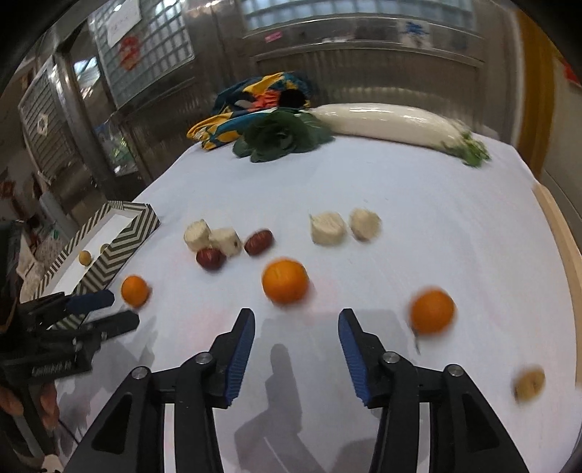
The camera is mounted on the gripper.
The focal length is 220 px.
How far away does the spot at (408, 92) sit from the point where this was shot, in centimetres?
39.4
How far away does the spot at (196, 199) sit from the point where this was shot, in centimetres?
30.9
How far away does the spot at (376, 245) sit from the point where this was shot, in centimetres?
18.8
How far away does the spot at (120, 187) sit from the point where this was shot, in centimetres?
148.2
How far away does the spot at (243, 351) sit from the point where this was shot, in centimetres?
9.1
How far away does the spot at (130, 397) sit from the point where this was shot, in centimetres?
5.0
